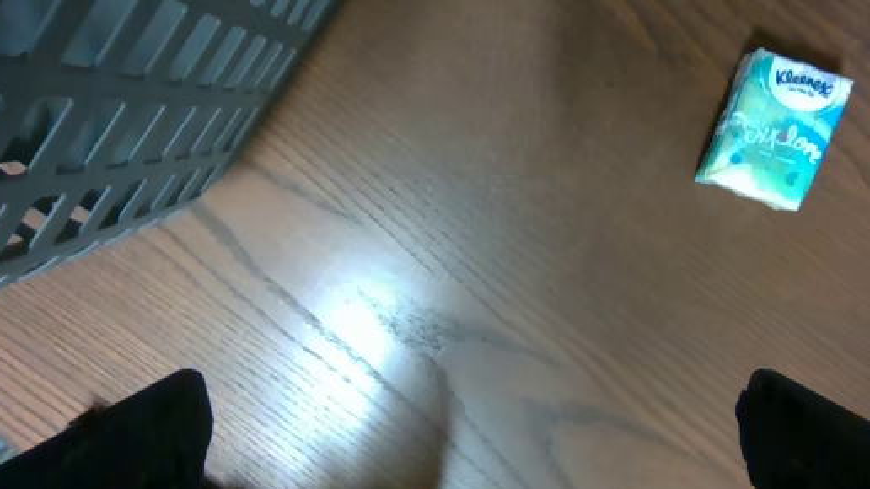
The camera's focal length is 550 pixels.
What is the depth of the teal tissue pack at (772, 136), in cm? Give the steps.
Actual span ≈ 7.3 cm
Endpoints: (749, 196), (801, 63)
Span in pixels = √((801 - 749)² + (196 - 63)²) = 143 px
Depth = focal length × actual span / span in pixels = 550 × 7.3 / 143 = 28.1 cm
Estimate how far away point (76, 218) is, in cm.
19.9
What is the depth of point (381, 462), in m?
0.348
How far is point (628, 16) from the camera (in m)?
0.310
